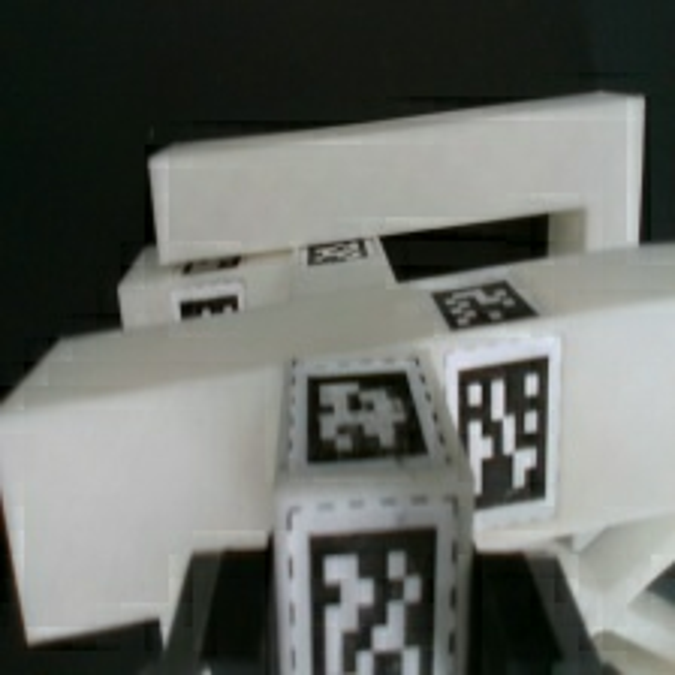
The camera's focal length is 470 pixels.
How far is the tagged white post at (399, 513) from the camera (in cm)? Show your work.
Actual size ≈ 2.9 cm
Edges: (275, 513), (471, 513)
Size in pixels = 471 − 275 = 196 px
Distance from the camera = focal length × actual size / size in pixels = 470 × 2.9 / 196 = 7.0 cm
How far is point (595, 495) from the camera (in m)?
0.115
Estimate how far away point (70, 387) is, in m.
0.113
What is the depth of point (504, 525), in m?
0.115
